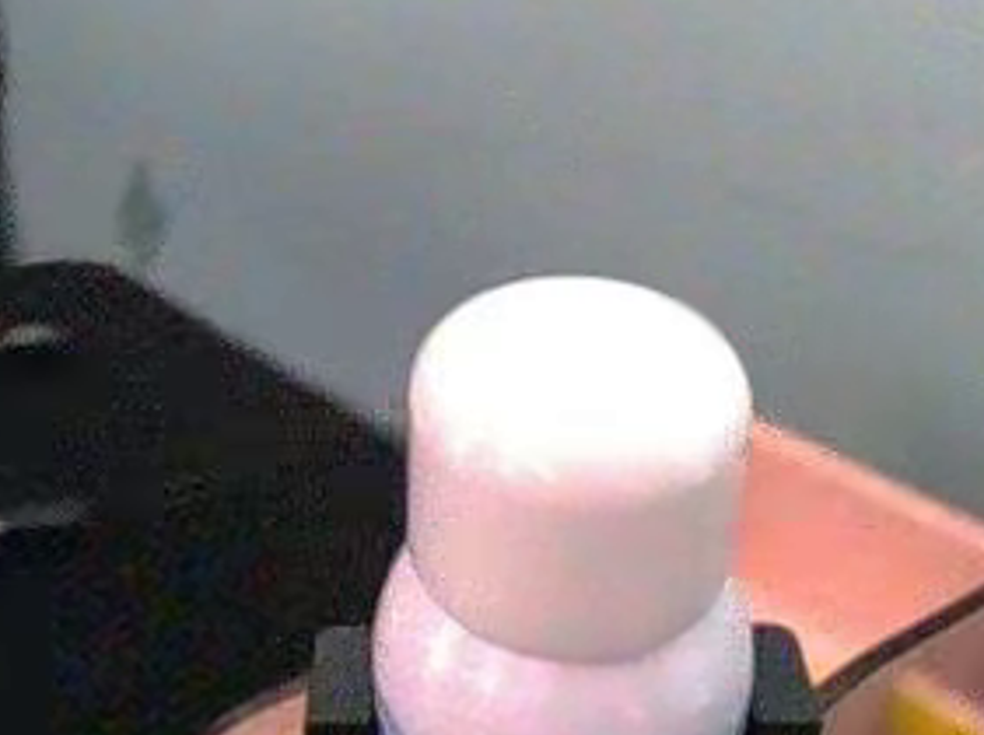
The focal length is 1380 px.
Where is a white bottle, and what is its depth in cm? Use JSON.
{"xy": [558, 617], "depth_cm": 12.5}
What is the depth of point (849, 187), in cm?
46.7
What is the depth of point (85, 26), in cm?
89.8
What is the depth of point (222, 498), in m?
0.64
